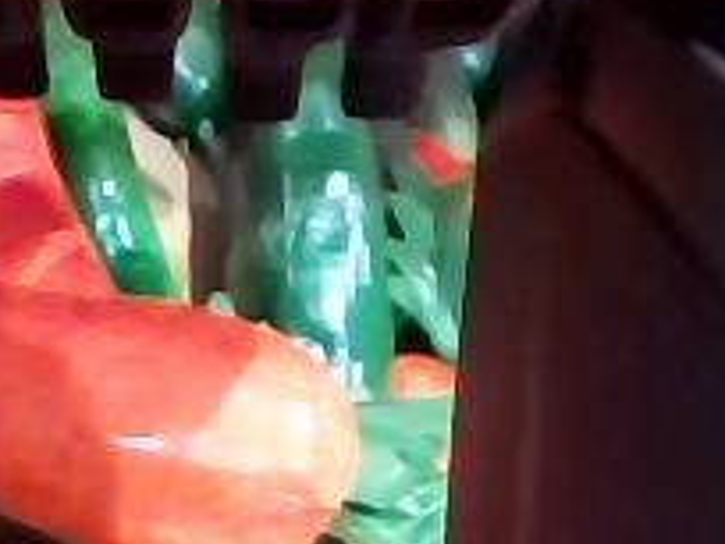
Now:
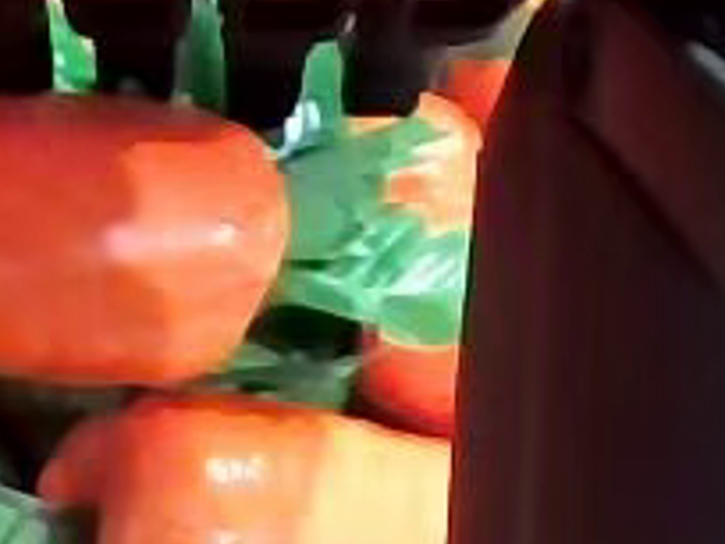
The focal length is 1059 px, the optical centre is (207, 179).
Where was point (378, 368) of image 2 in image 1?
out of view
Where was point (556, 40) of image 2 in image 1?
on the gripper
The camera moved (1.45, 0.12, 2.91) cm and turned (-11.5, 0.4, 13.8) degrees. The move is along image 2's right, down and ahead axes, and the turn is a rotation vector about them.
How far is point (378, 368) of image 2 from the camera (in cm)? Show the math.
Match in image 1: out of view, so can't triangulate
Estimated depth ≈ 16.2 cm
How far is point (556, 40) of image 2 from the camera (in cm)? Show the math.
Match in image 1: it moves with the camera, so can't triangulate
Estimated depth ≈ 6.7 cm
